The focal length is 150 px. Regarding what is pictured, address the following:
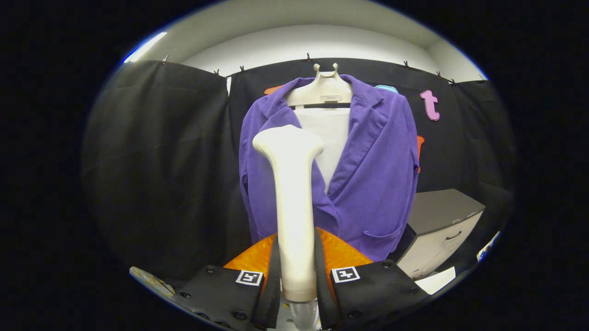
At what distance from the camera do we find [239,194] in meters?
1.165

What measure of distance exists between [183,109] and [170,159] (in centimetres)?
35.1

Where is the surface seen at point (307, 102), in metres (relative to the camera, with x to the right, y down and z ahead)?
(0.020, -0.183, 0.314)

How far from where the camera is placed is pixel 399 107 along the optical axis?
0.269m

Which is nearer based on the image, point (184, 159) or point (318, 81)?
point (318, 81)

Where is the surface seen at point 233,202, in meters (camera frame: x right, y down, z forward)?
(-0.514, 0.286, 1.098)

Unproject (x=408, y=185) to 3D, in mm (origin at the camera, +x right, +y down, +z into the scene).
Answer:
(251, 35, 277)

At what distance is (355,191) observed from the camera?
0.290m

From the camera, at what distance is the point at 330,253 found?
9.1cm

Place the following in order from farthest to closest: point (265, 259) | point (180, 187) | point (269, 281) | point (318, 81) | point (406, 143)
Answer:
point (180, 187) > point (318, 81) > point (406, 143) > point (265, 259) > point (269, 281)

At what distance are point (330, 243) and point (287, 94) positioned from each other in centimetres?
35.7

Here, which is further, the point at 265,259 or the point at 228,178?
the point at 228,178

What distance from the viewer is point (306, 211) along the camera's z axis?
0.123 m

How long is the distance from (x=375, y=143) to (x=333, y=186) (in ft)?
0.446

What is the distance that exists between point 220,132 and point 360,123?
98.9 centimetres

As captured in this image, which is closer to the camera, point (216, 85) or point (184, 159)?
point (184, 159)

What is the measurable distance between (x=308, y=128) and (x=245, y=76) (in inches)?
44.64

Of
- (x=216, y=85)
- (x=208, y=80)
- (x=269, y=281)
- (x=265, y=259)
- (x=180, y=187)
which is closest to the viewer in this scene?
(x=269, y=281)

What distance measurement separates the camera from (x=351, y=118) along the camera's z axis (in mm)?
278

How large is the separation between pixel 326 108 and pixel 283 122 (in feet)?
0.342

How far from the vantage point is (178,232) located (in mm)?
575

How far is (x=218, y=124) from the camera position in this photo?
923 mm

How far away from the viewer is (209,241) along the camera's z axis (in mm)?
798
